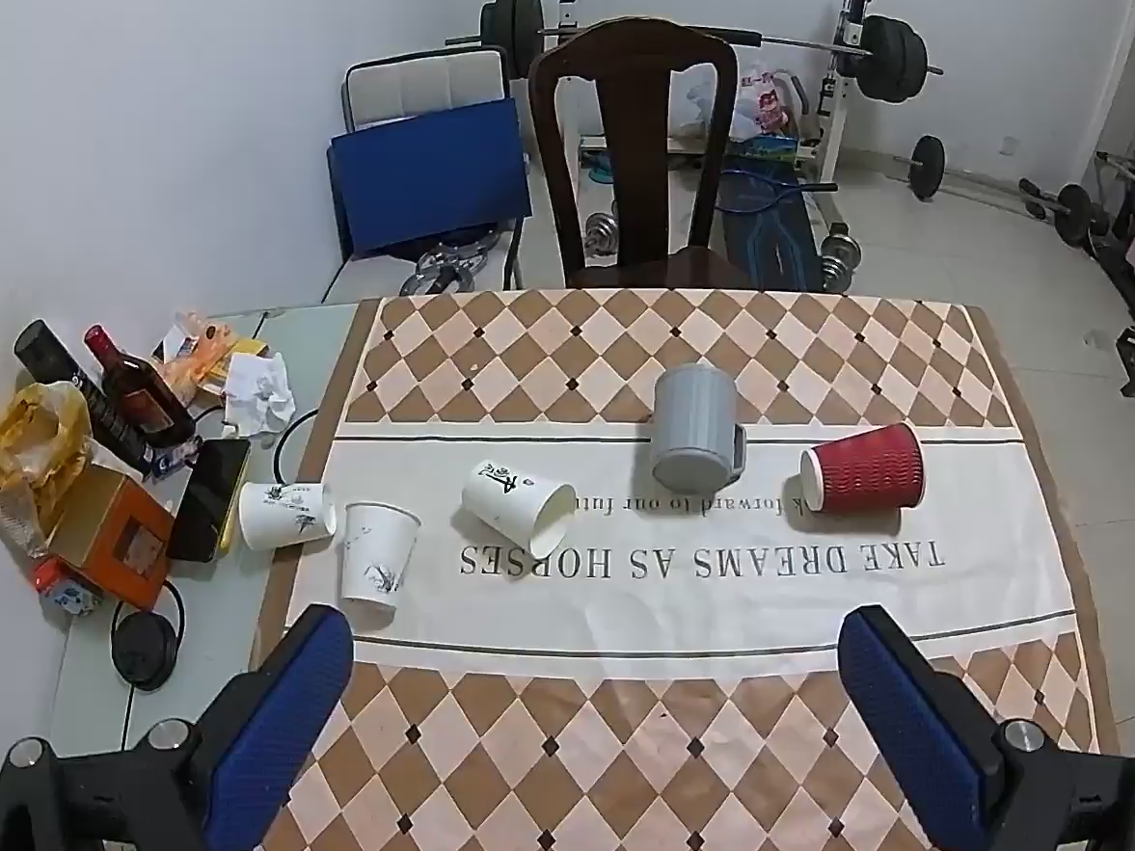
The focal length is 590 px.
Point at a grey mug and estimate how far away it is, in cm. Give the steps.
Position in the image: (696, 437)
Edges: (698, 363), (698, 493)
Apparent size = 493 - 363 = 130 px
Physical size ≈ 12.4 cm
Distance from the camera = focal length × physical size / apparent size = 590 × 12.4 / 130 = 56.3 cm
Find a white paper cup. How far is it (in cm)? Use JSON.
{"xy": [530, 511], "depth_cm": 49.6}
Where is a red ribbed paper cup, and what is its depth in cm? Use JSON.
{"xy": [874, 471], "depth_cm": 50.3}
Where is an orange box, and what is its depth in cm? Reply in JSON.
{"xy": [113, 528], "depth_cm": 44.7}
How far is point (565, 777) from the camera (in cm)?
42.6
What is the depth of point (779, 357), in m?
0.673
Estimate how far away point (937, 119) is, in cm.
201.4
